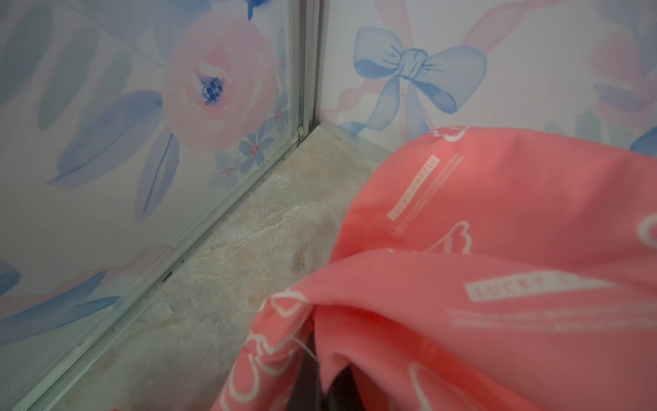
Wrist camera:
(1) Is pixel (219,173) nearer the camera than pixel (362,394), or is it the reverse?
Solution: Pixel (362,394)
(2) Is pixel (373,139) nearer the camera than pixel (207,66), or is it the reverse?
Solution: Pixel (207,66)
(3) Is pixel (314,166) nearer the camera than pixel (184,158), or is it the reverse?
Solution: Pixel (184,158)
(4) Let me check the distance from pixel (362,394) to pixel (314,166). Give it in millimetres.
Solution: 245 mm
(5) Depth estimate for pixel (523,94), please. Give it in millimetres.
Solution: 219 mm
